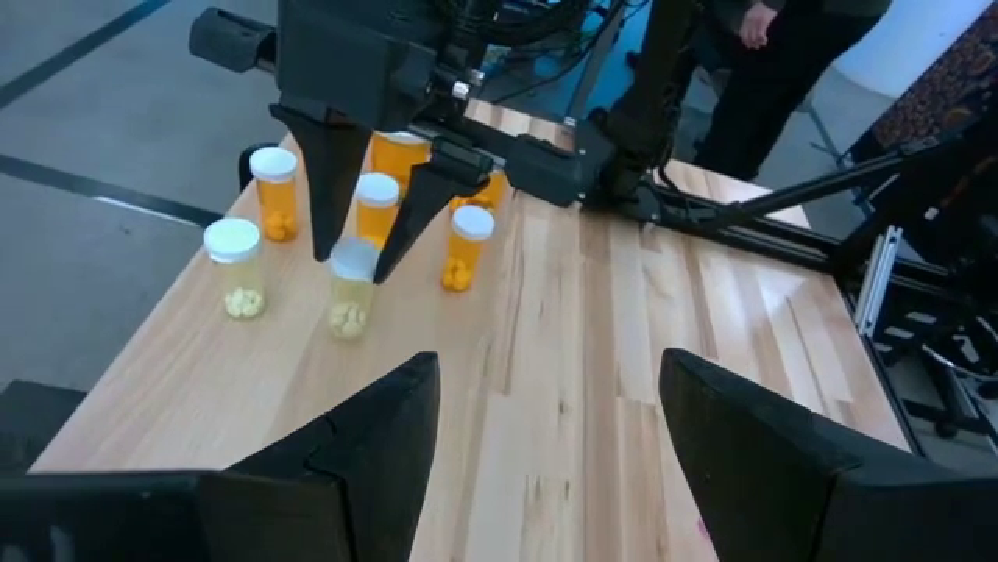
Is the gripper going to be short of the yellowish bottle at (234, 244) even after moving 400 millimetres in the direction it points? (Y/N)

N.

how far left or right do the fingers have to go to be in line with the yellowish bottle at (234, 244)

0.149 metres left.

